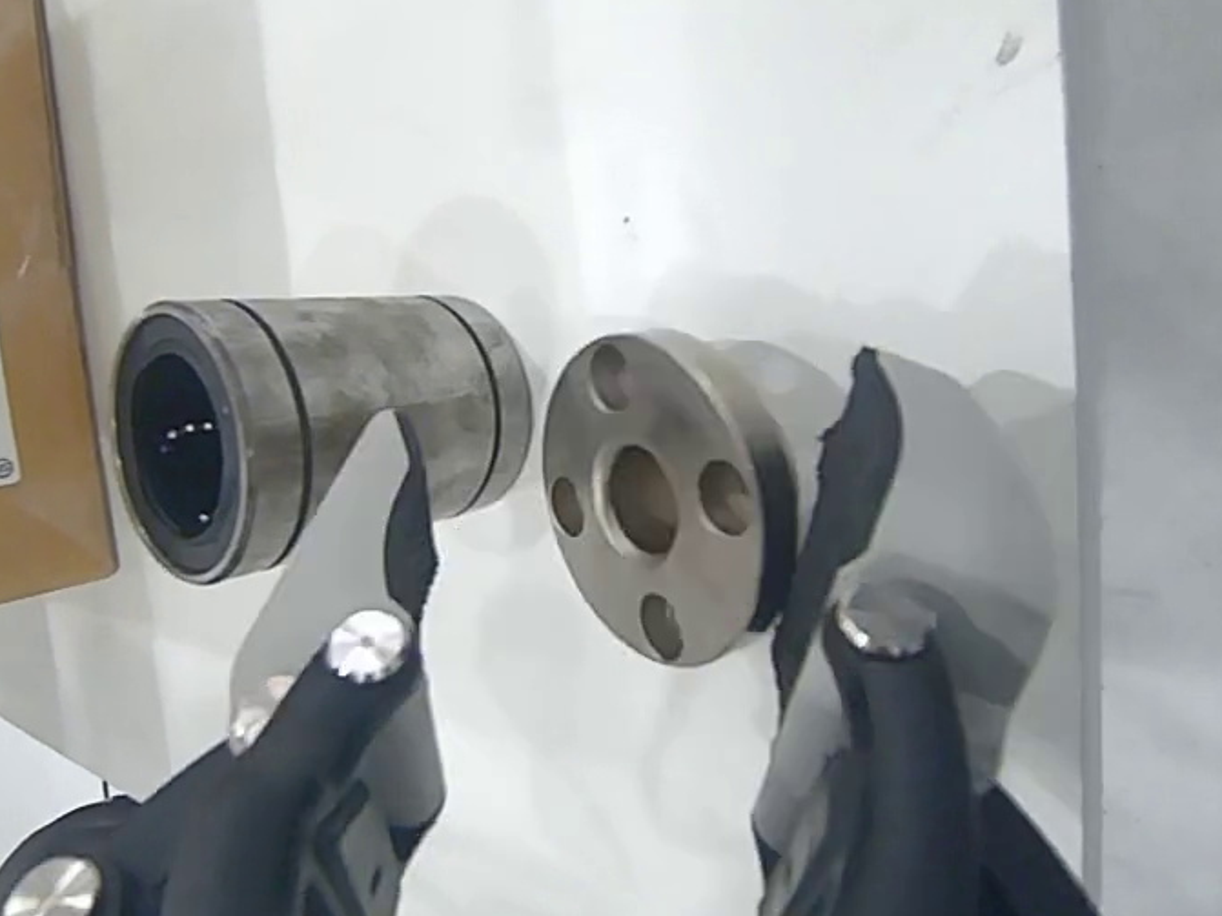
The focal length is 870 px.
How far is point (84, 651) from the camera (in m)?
0.375
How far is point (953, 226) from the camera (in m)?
0.132
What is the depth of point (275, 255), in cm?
25.0
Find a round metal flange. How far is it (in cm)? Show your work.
Location: (669, 474)
Endpoints: (643, 333), (701, 663)
Size in pixels = sqrt((701 - 643)^2 + (663 - 333)^2) = 335 px
True size: about 5.2 cm
Depth = focal length * true size / size in pixels = 870 * 5.2 / 335 = 13.5 cm
